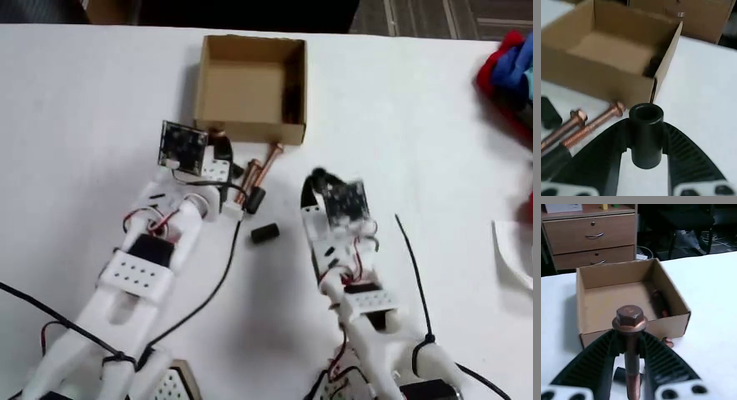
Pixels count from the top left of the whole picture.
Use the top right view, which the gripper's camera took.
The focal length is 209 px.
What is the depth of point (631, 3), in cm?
115.5
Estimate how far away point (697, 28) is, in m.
1.177
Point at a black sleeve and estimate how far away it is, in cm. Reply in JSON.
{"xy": [647, 124], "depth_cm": 11.3}
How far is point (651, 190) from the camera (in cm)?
18.8
